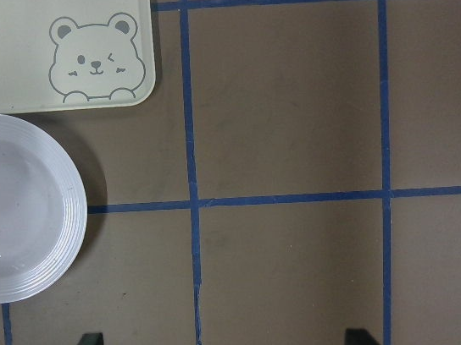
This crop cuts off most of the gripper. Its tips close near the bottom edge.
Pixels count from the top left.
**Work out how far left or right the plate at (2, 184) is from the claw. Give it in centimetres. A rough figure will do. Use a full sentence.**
The off-center distance of the plate at (2, 184) from the gripper centerline is 25cm left.

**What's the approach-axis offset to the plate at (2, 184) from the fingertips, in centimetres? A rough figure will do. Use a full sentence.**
The remaining forward travel before the fingers are even with the plate at (2, 184) is 33cm.

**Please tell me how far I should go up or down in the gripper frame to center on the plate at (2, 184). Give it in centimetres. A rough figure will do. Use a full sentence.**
The up/down offset of the plate at (2, 184) from the tool axis, in gripper coordinates, is 4cm up.

